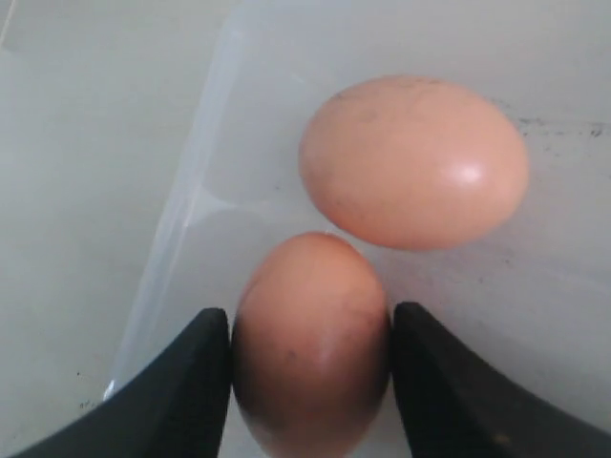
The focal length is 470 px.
- gripper aperture needed for the brown egg at 414,164?
- 2.0 in
